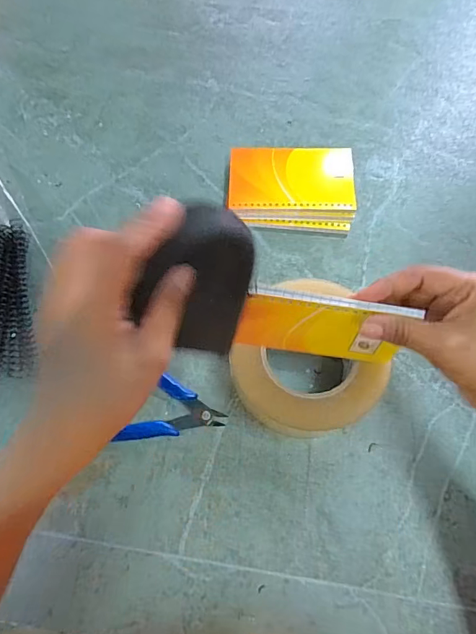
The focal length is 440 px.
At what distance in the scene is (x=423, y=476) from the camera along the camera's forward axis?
0.378 m

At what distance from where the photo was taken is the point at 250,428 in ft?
1.282

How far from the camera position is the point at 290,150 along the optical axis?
48.9cm

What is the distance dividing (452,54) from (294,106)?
0.221 m

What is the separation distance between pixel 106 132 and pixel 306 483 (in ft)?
1.458

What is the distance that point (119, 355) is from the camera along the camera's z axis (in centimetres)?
21.6

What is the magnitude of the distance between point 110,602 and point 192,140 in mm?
466

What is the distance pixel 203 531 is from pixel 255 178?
0.345 meters

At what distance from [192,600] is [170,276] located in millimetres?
264

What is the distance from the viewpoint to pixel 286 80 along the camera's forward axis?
0.556 m

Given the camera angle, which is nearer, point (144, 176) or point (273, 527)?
point (273, 527)

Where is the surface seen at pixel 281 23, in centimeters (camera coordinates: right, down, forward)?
(5.8, -39.6, 59.4)

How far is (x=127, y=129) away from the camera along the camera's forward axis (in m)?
0.525

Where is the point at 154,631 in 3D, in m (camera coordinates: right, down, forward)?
(-0.064, 0.241, 0.337)

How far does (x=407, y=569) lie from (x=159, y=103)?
21.68 inches

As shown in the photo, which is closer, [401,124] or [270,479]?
[270,479]

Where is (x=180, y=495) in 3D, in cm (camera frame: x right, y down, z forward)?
(-4.9, 15.1, 37.3)

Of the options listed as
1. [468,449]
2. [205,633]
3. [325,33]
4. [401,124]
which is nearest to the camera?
[205,633]

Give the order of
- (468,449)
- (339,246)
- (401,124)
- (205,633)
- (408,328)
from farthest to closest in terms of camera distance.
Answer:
(401,124)
(339,246)
(468,449)
(205,633)
(408,328)

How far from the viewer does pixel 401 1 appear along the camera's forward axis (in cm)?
59.9

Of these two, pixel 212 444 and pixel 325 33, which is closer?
pixel 212 444

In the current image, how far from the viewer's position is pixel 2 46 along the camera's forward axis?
578mm

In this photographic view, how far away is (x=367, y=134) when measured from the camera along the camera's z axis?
1.702 ft
